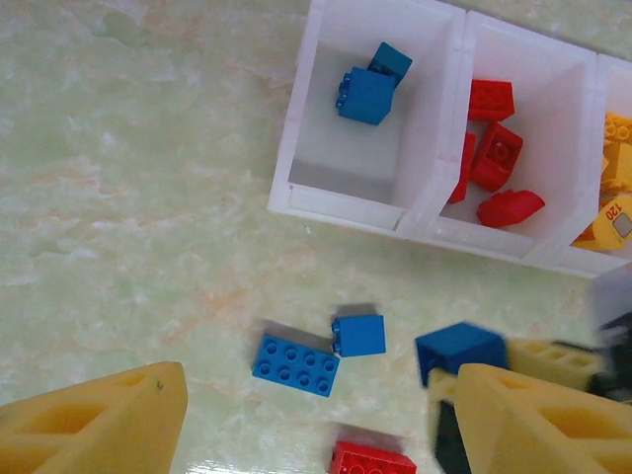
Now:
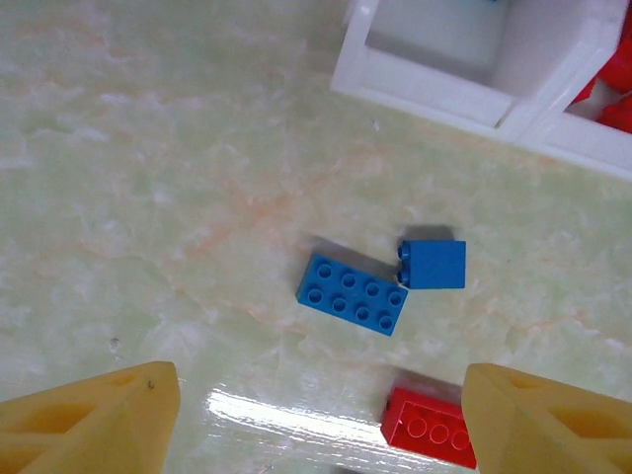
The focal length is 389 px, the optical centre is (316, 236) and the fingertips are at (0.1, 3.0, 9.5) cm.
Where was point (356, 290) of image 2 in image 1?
[297, 362]
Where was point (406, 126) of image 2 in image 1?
[331, 229]
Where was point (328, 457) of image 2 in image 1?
out of view
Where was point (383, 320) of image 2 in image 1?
[321, 384]
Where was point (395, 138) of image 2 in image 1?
[323, 239]
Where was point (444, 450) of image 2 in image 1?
out of view
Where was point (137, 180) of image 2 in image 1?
[121, 286]
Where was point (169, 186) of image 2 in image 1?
[147, 289]
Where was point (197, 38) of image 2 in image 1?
[166, 175]
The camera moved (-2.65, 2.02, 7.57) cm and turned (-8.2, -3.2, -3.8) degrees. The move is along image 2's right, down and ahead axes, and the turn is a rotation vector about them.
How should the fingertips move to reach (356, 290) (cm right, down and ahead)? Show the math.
Same point in image 1: (297, 362)
Lens distortion: small
Without the rotation = (297, 362) rotated by (8.2, 3.2, 3.8) degrees = (313, 302)
Disparity in x = 313 − 356 = -43 px
Pixels from centre = 313 − 316 = -3 px
Depth = (focal length × move right − pixels from centre × move ahead) ÷ disparity = (389 × (-2.65) − (-3) × 7.57) ÷ (-43) = (-1030.85 − (-22.71)) ÷ (-43) = -1008.14 ÷ (-43) = 23.4 cm
Right of the camera = (x − centre x) × depth ÷ focal length = (356 − 316) × 23.4 ÷ 389 = 2.4 cm
Down from the camera = (y − centre y) × depth ÷ focal length = (290 − 236) × 23.4 ÷ 389 = 3.2 cm
Offset = (right, down, depth) − fingertips = (2.4, 3.2, 23.4) − (0.1, 3.0, 9.5) = (2.3, 0.2, 13.9) cm
Is that point where the fingertips would close? no
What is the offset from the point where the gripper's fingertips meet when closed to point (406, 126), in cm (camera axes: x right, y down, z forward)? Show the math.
Same point in image 1: (331, 229)
Lens distortion: small
Without the rotation = (331, 229) rotated by (8.2, 3.2, 3.8) degrees = (355, 174)
Disparity in x = 355 − 406 = -51 px
Pixels from centre = 355 − 316 = 39 px
Depth = (focal length × move right − pixels from centre × move ahead) ÷ disparity = (389 × (-2.65) − 39 × 7.57) ÷ (-51) = (-1030.85 − 295.23) ÷ (-51) = -1326.08 ÷ (-51) = 26.0 cm
Right of the camera = (x − centre x) × depth ÷ focal length = (406 − 316) × 26.0 ÷ 389 = 6.0 cm
Down from the camera = (y − centre y) × depth ÷ focal length = (126 − 236) × 26.0 ÷ 389 = -7.4 cm
Offset = (right, down, depth) − fingertips = (6.0, -7.4, 26.0) − (0.1, 3.0, 9.5) = (5.9, -10.4, 16.5) cm
Is that point where the fingertips would close? no
